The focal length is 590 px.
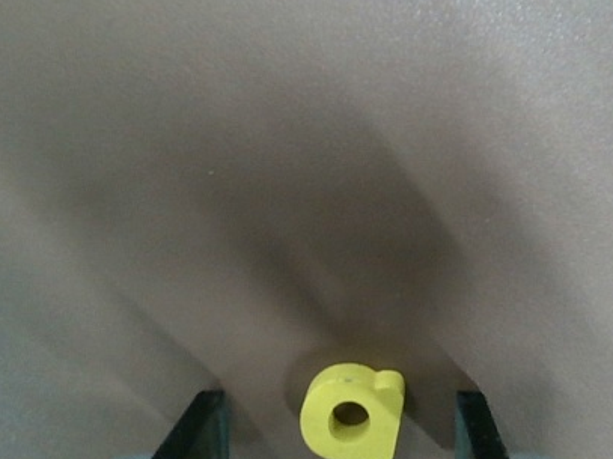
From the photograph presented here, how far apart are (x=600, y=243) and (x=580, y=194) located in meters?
0.01

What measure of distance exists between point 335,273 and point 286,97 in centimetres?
4.4

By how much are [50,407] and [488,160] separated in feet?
0.43

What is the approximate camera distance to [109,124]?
5.56 inches

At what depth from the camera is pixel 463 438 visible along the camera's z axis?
0.14 metres

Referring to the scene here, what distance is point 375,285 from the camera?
143mm

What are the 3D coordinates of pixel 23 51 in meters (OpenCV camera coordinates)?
(-0.064, -0.041, 0.139)

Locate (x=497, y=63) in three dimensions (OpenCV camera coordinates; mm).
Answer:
(42, -37, 124)

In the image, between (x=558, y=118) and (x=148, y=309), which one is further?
(x=148, y=309)

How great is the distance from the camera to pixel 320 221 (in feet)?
0.46

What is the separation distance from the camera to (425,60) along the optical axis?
0.13 metres

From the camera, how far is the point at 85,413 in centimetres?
16.6

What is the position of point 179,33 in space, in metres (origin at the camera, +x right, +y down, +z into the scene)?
(-0.028, -0.044, 0.133)

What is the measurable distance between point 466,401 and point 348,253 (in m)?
0.05

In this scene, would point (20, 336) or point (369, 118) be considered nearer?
point (369, 118)

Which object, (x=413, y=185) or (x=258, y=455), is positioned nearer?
(x=413, y=185)

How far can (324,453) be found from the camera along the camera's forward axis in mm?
152

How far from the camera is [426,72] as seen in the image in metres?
0.13

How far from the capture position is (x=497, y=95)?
4.96 inches

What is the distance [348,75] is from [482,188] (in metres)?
0.04

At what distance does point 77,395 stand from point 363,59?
0.378 ft
